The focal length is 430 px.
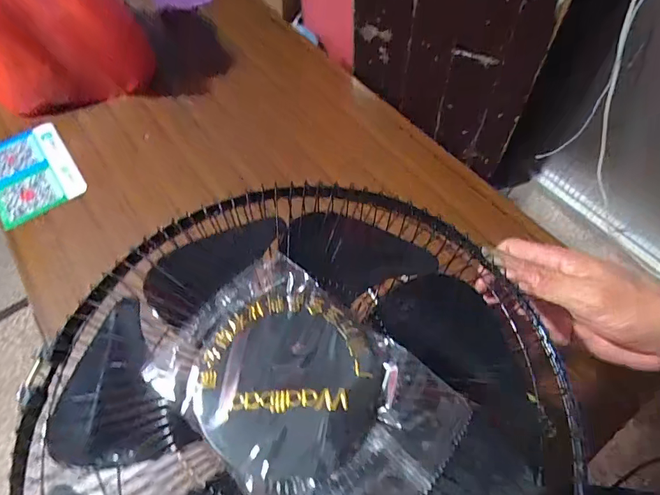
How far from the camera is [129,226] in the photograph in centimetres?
59.0

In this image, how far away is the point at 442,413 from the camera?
21.2 centimetres

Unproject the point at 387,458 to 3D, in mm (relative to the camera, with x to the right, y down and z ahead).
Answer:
(27, 98, 200)

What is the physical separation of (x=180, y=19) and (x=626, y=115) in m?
1.18

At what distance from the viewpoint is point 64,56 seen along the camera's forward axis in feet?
2.17

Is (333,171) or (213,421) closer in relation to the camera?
(213,421)

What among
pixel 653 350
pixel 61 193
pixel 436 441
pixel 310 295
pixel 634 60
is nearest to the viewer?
pixel 436 441

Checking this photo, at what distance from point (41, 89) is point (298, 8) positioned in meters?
1.08

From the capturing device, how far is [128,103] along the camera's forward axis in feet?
2.37

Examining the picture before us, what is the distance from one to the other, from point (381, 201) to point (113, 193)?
1.475 feet

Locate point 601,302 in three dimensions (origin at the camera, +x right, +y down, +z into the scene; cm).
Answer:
(17.5, 3.5, 27.6)

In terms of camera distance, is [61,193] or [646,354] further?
[61,193]

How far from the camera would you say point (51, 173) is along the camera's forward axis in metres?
0.64

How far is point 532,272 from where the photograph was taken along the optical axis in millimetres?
299

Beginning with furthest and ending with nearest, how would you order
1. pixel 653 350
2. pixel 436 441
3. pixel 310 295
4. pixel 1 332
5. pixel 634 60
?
pixel 1 332 > pixel 634 60 > pixel 653 350 > pixel 310 295 > pixel 436 441

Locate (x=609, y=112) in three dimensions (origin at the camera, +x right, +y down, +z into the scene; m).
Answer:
(0.760, -0.367, 1.166)

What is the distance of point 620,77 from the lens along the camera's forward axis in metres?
1.09

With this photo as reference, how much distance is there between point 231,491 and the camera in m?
0.20

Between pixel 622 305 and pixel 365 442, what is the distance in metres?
0.19

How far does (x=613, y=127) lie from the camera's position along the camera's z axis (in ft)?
3.99

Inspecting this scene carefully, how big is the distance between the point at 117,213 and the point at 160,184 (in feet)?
0.23

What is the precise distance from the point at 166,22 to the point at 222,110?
0.26 meters

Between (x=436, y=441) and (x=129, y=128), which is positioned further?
(x=129, y=128)
